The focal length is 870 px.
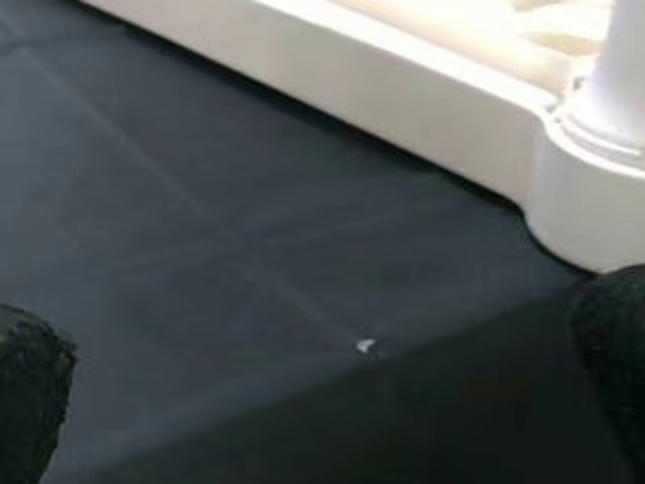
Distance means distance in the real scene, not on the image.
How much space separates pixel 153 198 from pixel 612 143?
0.463ft

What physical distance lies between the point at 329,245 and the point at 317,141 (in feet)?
0.248

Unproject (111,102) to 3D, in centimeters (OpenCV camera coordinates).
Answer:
(-8.5, -5.7, 34.3)

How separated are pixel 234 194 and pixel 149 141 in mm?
50

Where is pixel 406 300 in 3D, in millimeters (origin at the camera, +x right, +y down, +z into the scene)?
(24, 16, 244)

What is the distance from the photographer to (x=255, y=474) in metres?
0.192

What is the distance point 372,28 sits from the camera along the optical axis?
1.109ft

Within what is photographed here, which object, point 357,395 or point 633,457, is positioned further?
point 357,395

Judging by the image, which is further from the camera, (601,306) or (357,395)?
(357,395)

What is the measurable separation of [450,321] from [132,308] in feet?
0.286

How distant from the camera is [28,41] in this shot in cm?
39.7

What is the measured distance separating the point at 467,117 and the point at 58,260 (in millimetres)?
149

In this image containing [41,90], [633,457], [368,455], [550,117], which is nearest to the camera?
[633,457]

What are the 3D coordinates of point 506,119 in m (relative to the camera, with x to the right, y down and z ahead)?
(0.061, -0.042, 0.292)

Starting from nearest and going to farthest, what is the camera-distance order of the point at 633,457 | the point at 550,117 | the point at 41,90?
the point at 633,457 → the point at 550,117 → the point at 41,90

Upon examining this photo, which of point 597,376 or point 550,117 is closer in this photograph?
point 597,376

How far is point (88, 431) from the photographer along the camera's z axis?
0.608 feet

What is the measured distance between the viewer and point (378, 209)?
0.287 meters

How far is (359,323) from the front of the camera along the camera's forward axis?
0.232m

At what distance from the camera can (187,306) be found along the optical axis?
22.9cm

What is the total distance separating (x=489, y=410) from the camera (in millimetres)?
228

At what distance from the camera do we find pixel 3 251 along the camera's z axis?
243 mm

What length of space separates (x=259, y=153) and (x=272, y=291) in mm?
87
